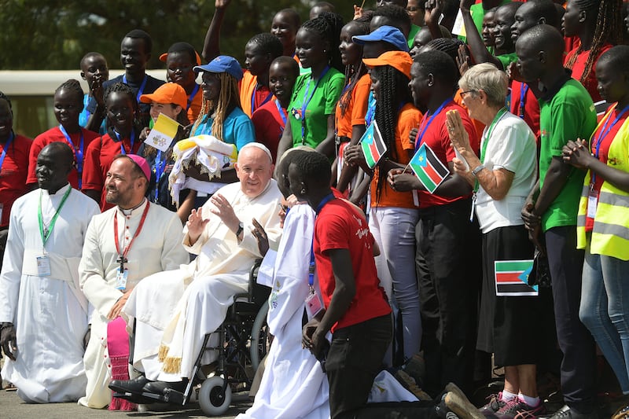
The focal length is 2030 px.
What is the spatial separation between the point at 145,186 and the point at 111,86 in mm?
2717

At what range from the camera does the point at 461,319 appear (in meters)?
13.7

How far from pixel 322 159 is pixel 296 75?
4786 mm

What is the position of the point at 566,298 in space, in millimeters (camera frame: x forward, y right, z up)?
(12289, 1524, -537)

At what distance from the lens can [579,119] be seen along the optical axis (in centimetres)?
1221

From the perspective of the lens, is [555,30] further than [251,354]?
No

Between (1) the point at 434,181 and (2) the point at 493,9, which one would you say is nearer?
(1) the point at 434,181

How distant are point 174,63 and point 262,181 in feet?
13.4

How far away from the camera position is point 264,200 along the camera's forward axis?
16.4 meters

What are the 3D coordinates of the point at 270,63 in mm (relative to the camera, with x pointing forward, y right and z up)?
(19234, -420, 1384)

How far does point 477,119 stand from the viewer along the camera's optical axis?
1333cm

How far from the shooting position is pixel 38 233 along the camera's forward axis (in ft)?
57.9

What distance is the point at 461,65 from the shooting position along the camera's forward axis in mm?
15211

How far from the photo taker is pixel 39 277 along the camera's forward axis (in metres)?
17.6

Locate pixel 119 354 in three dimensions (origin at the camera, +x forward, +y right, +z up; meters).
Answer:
(15.90, -1.52, -1.13)

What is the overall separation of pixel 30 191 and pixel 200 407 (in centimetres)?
559

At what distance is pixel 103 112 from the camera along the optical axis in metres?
21.1

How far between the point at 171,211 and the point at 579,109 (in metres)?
6.68

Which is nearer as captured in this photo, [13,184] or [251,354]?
[251,354]

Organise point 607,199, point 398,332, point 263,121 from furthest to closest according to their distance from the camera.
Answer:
point 263,121, point 398,332, point 607,199

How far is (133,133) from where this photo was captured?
19297mm

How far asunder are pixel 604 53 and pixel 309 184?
2.18 m

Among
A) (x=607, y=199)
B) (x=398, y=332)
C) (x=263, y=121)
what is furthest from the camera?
(x=263, y=121)
